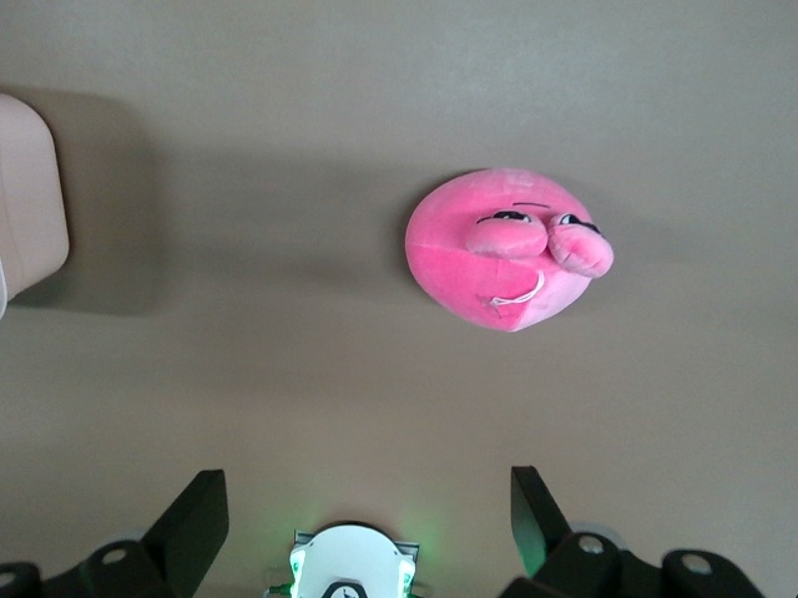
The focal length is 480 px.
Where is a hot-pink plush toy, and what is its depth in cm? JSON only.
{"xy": [503, 246], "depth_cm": 35.0}
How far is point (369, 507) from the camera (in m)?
0.694
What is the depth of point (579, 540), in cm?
10.7
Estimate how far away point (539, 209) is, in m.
0.409
